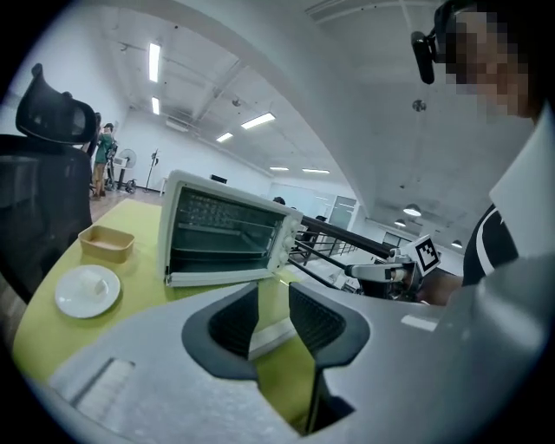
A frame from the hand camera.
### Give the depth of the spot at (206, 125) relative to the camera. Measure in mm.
4207

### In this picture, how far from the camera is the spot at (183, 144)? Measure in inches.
166.5

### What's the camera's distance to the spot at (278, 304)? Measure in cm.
34.0

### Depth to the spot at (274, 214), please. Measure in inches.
17.7

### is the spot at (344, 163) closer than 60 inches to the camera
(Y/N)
N

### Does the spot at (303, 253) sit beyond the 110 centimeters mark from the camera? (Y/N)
Y

